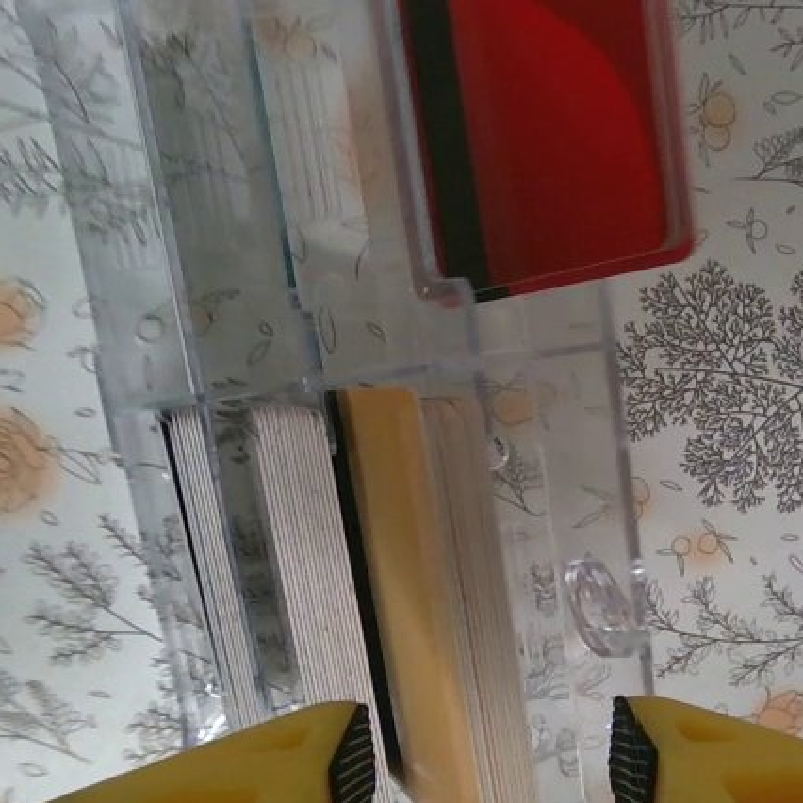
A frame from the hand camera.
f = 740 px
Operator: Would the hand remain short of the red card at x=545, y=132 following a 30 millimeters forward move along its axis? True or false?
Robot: true
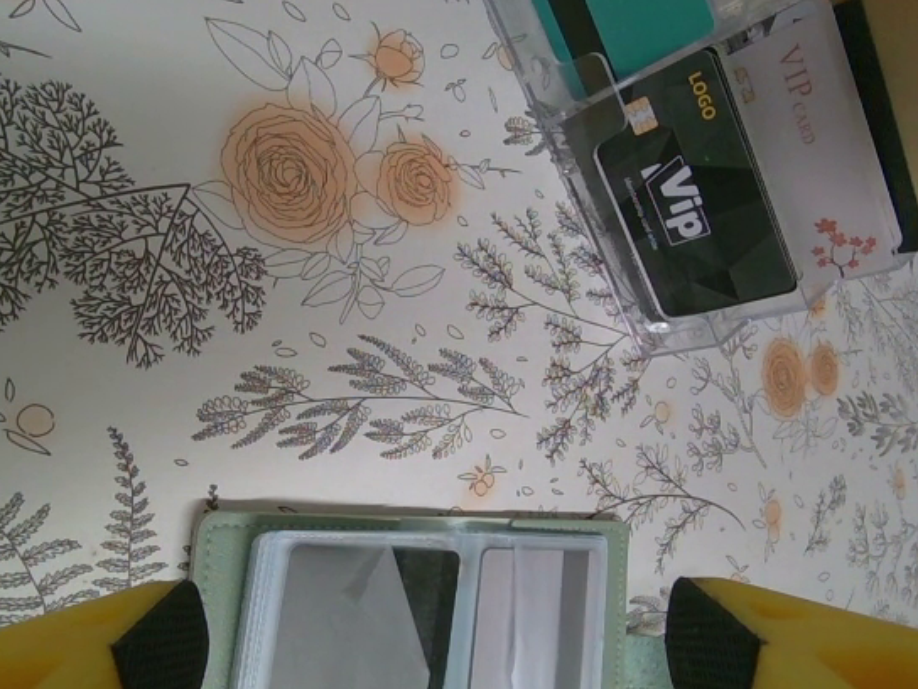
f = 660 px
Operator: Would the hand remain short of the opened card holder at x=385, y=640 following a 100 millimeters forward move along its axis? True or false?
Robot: false
